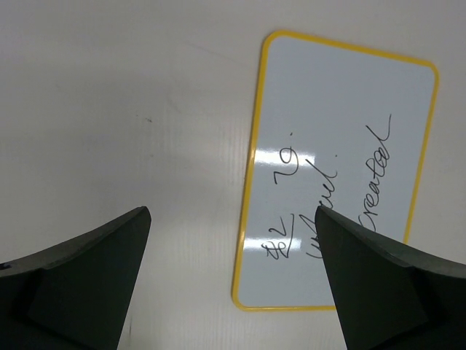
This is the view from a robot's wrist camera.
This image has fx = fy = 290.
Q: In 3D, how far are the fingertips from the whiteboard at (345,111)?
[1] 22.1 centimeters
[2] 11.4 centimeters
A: [1] 22.1 centimeters
